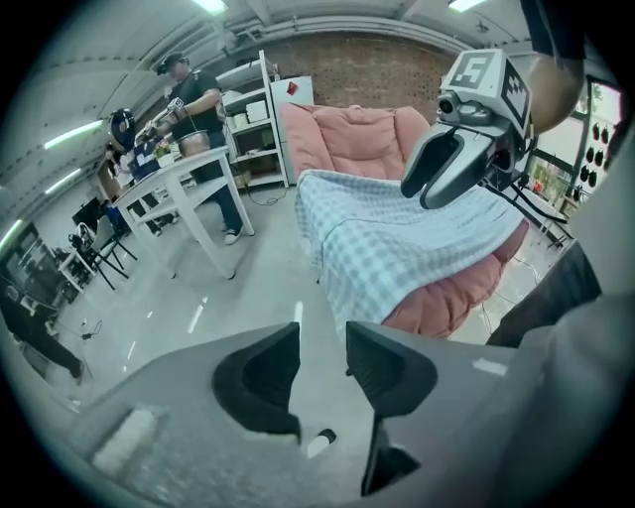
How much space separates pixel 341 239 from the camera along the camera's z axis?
0.742ft

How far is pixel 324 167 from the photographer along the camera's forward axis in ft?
1.285

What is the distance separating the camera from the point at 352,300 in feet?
0.633

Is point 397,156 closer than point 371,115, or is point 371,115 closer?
point 371,115

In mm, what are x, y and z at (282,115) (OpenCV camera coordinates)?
(-127, -434, 385)

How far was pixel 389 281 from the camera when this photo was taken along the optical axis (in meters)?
0.154

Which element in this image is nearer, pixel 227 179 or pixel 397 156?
pixel 397 156

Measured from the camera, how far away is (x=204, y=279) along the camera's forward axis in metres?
0.982

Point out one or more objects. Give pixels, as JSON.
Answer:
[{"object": "table", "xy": [177, 177]}]

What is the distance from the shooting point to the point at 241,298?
845 mm

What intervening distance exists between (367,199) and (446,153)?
254 mm

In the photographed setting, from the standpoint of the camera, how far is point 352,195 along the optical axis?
36.6cm

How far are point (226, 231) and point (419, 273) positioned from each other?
173.0 centimetres

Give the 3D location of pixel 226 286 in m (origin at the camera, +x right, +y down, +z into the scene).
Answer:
(-0.657, 0.265, 0.923)

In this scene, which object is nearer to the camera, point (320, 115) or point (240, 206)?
point (320, 115)

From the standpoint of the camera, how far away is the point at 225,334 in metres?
0.671

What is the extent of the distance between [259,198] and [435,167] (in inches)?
87.60

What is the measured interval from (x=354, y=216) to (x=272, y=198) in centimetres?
194.0
